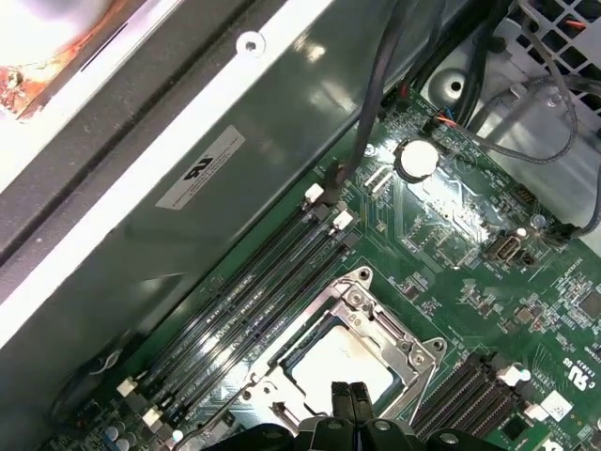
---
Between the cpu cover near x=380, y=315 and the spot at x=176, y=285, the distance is 11.0 centimetres.
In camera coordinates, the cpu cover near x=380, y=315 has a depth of 20.0 centimetres.
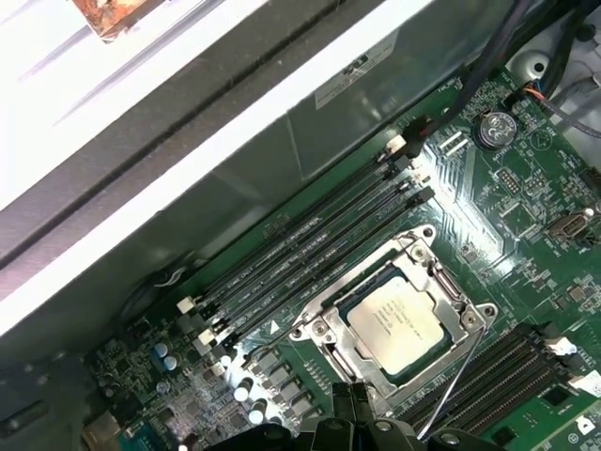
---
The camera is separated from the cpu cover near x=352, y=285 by 21.1 centimetres.
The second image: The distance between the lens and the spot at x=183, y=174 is 7.0 centimetres.
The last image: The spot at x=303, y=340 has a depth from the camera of 21.3 centimetres.
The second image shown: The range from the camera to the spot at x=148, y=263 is 16.0 centimetres.
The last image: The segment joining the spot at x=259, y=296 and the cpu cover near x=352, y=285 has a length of 5.3 centimetres.
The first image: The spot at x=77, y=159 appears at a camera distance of 6.3 centimetres.
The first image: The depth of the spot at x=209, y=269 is 21.4 centimetres.
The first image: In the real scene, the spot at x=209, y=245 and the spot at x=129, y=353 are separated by 8.6 centimetres, point to point.
